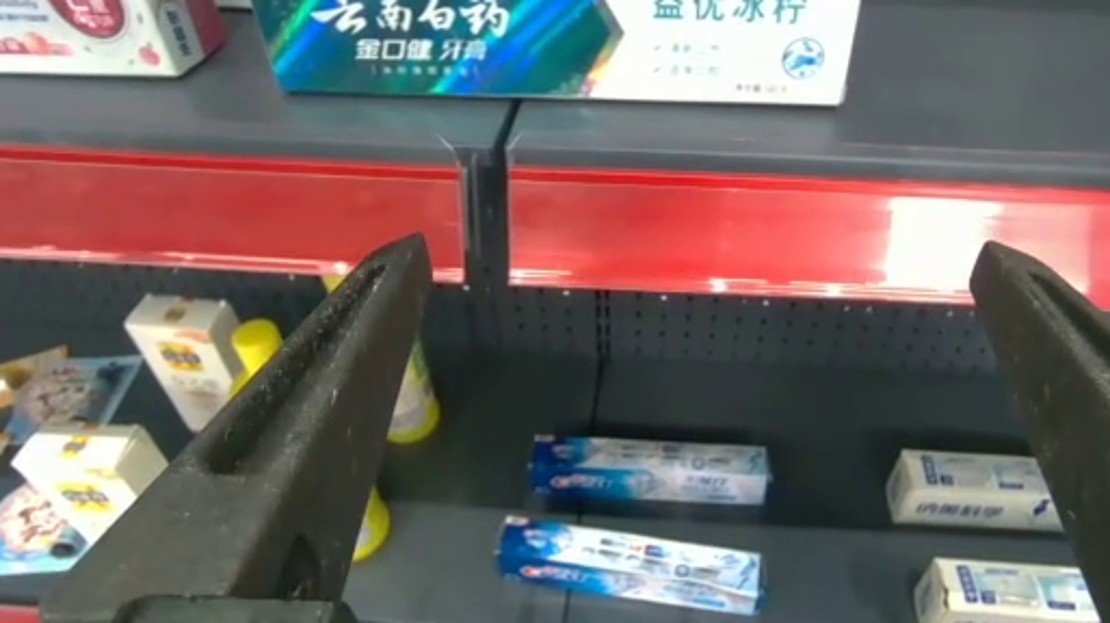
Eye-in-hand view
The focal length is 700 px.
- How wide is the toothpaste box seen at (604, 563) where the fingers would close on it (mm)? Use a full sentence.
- A gripper closing on the toothpaste box seen at (604, 563) needs an opening of about 51 mm.
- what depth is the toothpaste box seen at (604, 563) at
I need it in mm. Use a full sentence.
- The depth of the toothpaste box seen at (604, 563) is 529 mm.
